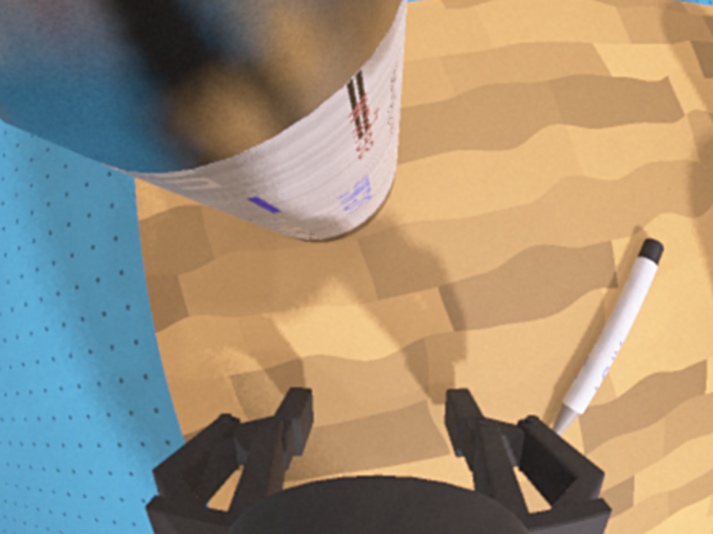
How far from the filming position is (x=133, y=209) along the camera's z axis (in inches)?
6.49

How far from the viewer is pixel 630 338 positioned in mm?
144

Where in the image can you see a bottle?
(183,12)

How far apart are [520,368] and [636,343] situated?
6.0cm

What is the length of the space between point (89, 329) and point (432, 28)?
225 mm

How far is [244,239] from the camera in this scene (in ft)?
0.522

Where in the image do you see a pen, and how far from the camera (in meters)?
[610, 335], 0.136 meters

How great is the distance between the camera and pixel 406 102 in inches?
6.07

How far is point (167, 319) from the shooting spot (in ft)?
0.530

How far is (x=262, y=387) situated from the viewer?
0.157 m

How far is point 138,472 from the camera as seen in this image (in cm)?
16.3

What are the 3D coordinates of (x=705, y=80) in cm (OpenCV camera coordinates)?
(20.2, -10.5, 14.0)

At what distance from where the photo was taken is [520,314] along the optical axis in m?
0.149

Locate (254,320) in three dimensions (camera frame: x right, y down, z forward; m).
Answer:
(-0.043, 0.023, 0.158)

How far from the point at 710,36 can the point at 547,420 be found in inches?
10.00
